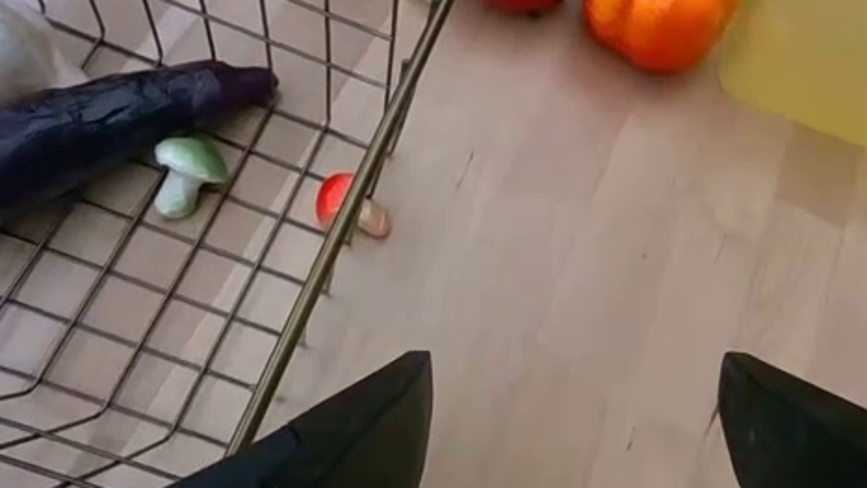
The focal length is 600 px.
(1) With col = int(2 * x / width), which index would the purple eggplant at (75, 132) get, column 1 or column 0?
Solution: column 0
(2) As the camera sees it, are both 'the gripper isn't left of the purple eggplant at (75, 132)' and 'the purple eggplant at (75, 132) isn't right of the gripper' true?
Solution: yes
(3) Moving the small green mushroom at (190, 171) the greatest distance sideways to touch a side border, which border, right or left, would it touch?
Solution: right
